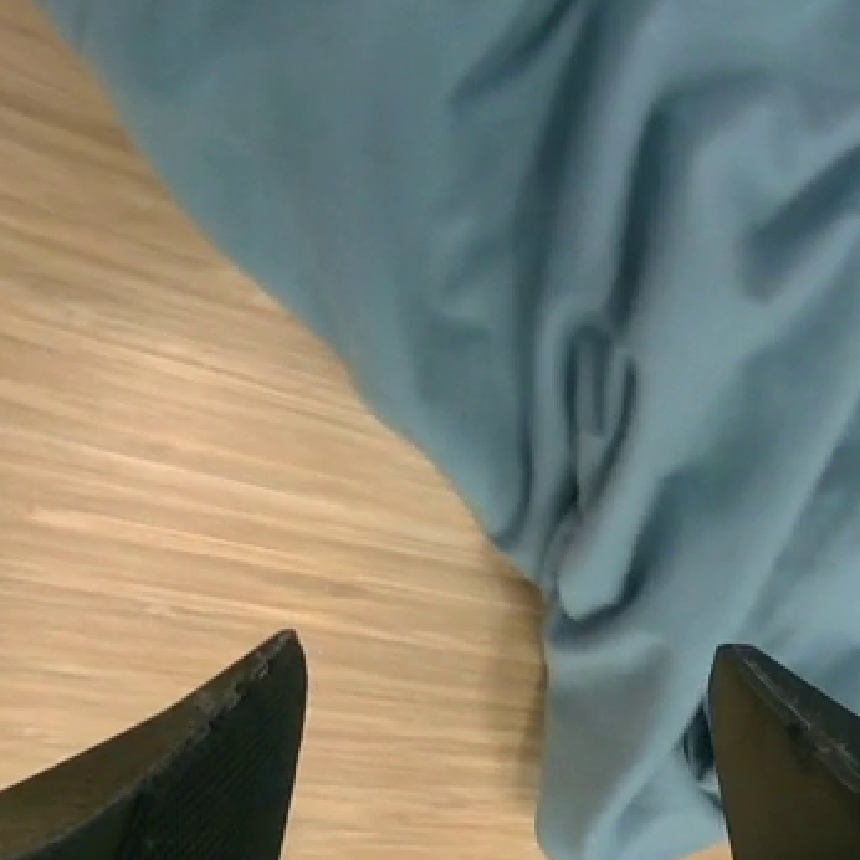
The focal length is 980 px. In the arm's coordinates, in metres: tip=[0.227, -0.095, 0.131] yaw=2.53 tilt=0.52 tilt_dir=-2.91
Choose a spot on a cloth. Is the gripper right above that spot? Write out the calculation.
Cloth: pixel (796, 279)
Going straight down, the gripper lands at: (349, 400)
Error right in the picture ~ 0.100 m
Error up in the picture ~ 0.032 m
Picture right, in the arm's axes = (cos(yaw), sin(yaw)) = (cos(2.53), sin(2.53)) = (-0.819, 0.574)
Picture up, in the arm's axes = (-sin(yaw), cos(yaw)) = (-0.574, -0.819)
Move = error right * picture right + error up * picture up = 0.100 * (-0.819, 0.574) + 0.032 * (-0.574, -0.819) = (-0.100, 0.031) m
Goal = tip + move = (0.227, -0.095) + (-0.100, 0.031) = (0.127, -0.064) m
Distance to move = sqrt((-0.100)**2 + 0.031**2) = 0.105 m
Lined up (within 0.02 m)? 0.105 >= 0.02, so no
